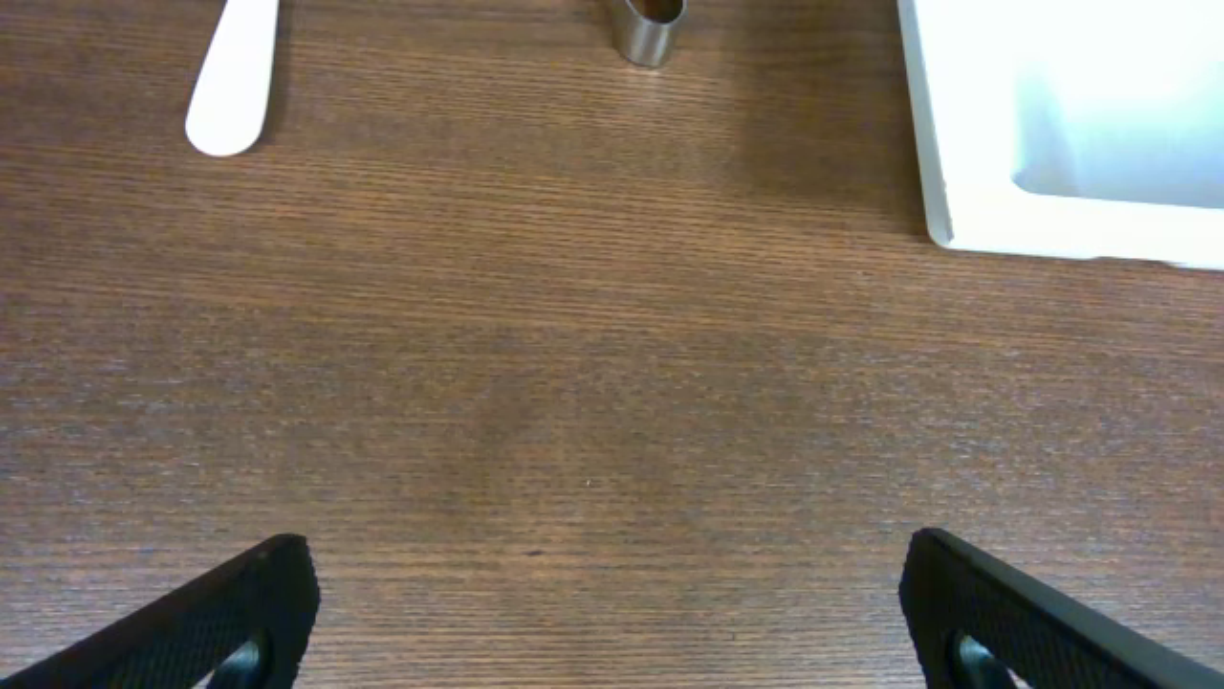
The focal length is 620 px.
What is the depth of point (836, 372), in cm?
18.7
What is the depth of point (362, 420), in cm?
17.2
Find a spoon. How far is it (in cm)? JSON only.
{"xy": [226, 111], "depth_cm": 19.1}
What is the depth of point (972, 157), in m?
0.156
